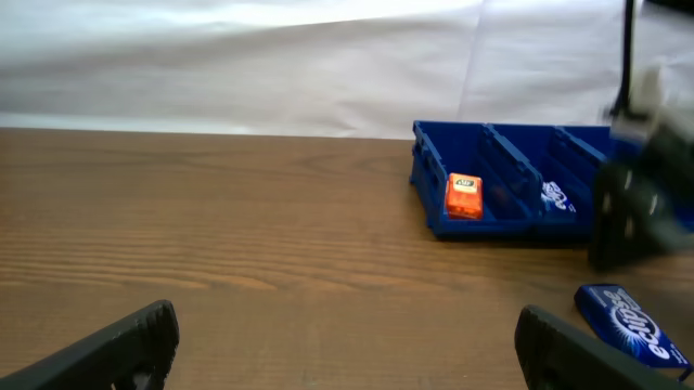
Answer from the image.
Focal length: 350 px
### Is the blue gum pack at column 556, row 195 inside 1000 mm of the manipulator's finger tips? True or false?
True.

### Does the orange candy at column 464, row 195 appear on the left or right relative to the tool tip?
right

### Along the viewing direction, how far away is the orange candy at column 464, row 195? Measure in mm. Just the number.
387

